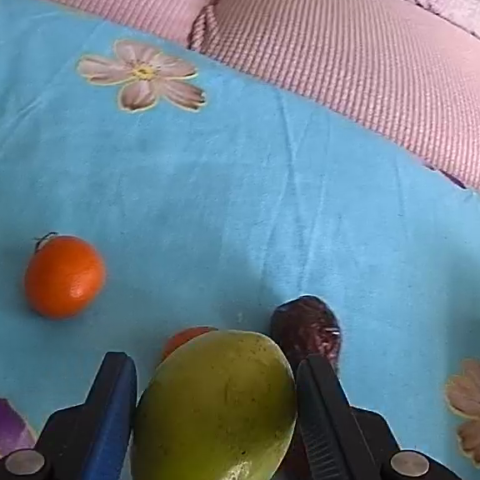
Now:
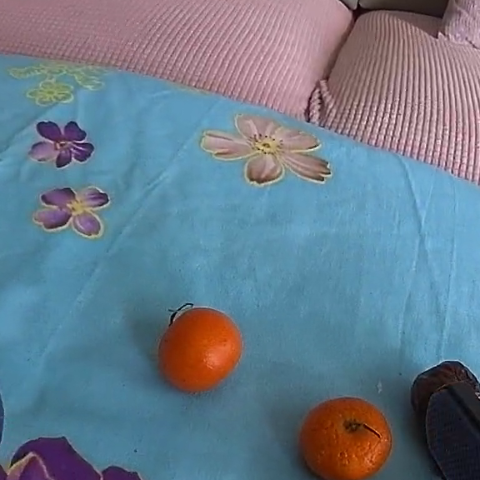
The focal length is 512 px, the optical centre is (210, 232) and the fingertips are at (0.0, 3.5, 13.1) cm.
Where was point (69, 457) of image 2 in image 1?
out of view
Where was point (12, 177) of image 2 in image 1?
out of view
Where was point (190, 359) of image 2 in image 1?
[54, 287]
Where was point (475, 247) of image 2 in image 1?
[345, 185]
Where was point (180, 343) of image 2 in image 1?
[45, 272]
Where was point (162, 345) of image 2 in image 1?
[28, 273]
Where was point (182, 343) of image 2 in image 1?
[47, 272]
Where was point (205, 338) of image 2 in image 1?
[69, 267]
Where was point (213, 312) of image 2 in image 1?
[77, 241]
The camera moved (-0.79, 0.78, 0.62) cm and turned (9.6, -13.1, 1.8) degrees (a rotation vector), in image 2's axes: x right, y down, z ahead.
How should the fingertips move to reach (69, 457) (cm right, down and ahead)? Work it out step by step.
Match in image 1: out of view, so can't triangulate
Depth by eye ≈ 17.4 cm
Right of the camera ≈ -5.3 cm
Down from the camera ≈ 8.5 cm
Offset = (right, down, depth) − fingertips = (-5.3, 8.5, 17.4) − (0.0, 3.5, 13.1) = (-5.3, 5.0, 4.3) cm
Would closing now pinch that exact spot? no
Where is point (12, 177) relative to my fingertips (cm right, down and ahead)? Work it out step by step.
Match in image 1: out of view, so can't triangulate
Depth by eye ≈ 28.5 cm
Right of the camera ≈ -11.6 cm
Down from the camera ≈ -3.2 cm
Offset = (right, down, depth) − fingertips = (-11.6, -3.2, 28.5) − (0.0, 3.5, 13.1) = (-11.6, -6.7, 15.4) cm
Would closing now pinch that exact spot? no
